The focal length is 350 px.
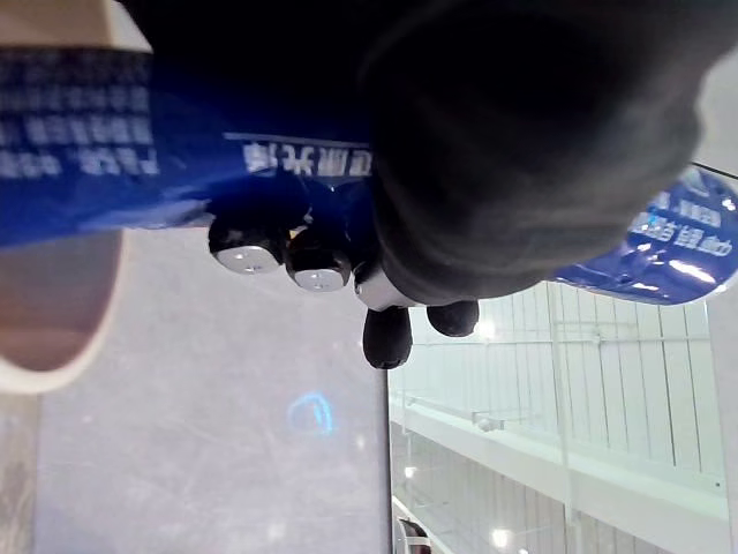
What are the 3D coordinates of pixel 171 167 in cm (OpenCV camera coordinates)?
(-4.1, -2.4, 6.9)

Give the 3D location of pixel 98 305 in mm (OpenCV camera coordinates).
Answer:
(-100, 5, 125)

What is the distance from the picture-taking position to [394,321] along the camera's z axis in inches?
5.13

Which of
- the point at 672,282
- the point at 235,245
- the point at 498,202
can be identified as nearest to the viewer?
the point at 498,202

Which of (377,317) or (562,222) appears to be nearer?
(562,222)

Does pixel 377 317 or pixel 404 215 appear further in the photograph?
pixel 377 317

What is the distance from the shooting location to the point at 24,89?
0.056m

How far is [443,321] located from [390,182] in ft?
0.252

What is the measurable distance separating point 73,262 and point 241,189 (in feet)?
0.276

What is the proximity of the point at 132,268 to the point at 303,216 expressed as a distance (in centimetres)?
27.1

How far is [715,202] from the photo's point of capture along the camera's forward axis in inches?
4.33

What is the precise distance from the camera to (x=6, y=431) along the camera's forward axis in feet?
0.759

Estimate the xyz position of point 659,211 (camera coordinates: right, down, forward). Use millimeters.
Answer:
(84, -23, 106)

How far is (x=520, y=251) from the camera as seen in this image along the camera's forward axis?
2.49 inches

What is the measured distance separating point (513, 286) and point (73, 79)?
88 millimetres

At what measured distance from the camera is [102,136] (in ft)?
0.205

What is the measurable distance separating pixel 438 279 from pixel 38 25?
0.338 ft

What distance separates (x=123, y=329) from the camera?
10.90 inches

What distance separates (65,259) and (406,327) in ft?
0.385

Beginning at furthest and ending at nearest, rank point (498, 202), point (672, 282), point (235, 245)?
point (672, 282) > point (235, 245) > point (498, 202)

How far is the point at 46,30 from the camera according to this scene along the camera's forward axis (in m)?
0.075

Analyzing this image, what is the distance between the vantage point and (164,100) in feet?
0.206
